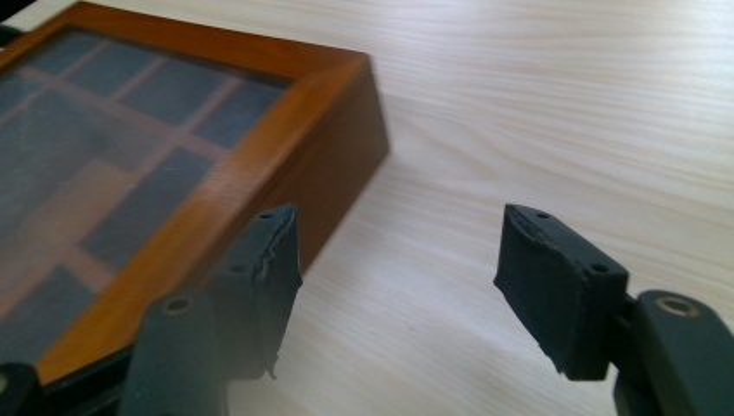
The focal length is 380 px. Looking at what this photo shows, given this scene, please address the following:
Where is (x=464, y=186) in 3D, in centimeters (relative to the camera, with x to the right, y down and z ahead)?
(4.9, -1.1, 18.7)

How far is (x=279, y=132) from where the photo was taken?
0.153 m

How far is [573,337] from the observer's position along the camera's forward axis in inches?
2.78

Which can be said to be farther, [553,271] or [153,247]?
[153,247]

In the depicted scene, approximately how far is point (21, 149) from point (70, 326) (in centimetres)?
12.8

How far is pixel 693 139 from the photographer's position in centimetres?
17.4

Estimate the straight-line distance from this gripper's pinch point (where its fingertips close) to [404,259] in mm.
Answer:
62

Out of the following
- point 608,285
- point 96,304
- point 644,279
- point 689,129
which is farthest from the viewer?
point 689,129

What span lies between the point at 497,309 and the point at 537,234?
0.254 ft

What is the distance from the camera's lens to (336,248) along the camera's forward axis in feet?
0.597

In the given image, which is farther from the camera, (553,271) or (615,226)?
(615,226)

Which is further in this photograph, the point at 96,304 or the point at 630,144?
the point at 630,144

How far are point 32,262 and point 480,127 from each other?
0.212m

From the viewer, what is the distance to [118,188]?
16.1cm

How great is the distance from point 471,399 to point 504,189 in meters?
0.094

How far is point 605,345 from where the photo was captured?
7.0 cm

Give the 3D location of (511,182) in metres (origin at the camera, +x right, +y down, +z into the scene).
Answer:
(0.070, -0.012, 0.182)

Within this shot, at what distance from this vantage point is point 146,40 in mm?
229

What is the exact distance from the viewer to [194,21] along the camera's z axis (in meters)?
0.351

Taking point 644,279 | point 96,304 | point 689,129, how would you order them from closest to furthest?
1. point 96,304
2. point 644,279
3. point 689,129

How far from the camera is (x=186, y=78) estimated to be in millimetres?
198

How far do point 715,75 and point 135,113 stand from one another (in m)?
0.296

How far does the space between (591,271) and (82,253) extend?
0.169 m

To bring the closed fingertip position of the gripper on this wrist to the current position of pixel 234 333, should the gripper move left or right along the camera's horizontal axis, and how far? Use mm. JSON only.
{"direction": "left", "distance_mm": 33}

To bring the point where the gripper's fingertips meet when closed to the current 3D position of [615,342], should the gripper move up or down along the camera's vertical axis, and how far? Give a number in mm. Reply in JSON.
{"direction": "down", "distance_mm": 18}

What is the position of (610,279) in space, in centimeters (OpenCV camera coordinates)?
(4.4, 1.3, 6.7)

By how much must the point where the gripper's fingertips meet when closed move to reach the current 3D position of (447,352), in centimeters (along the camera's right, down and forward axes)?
(2.3, 5.0, 3.4)
